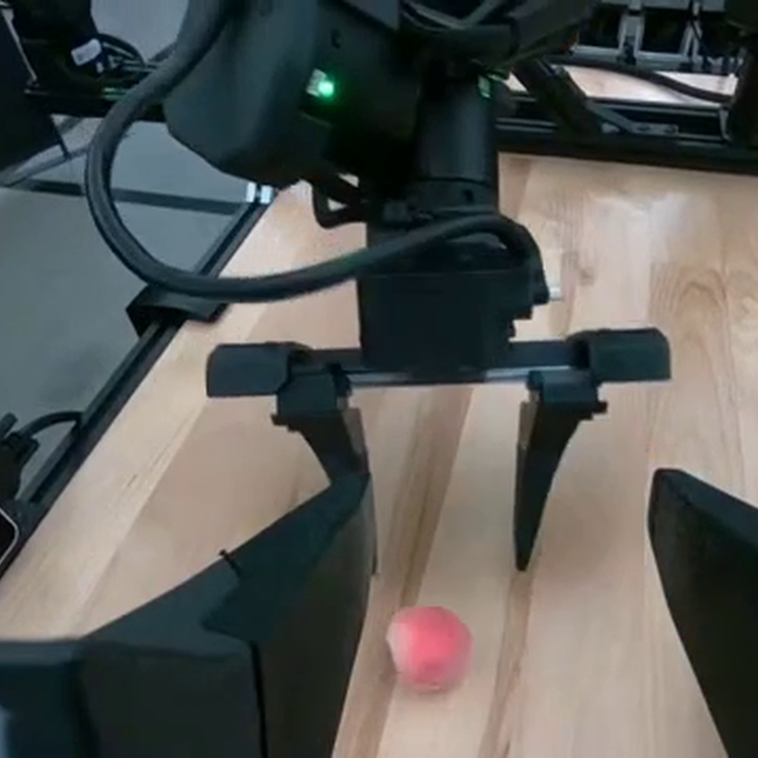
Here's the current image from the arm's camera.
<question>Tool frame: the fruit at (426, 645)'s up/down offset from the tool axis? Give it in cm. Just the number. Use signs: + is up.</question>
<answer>-12</answer>
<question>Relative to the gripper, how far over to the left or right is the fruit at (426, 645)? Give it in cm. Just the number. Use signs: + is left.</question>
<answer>2</answer>
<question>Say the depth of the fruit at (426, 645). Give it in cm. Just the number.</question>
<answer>25</answer>
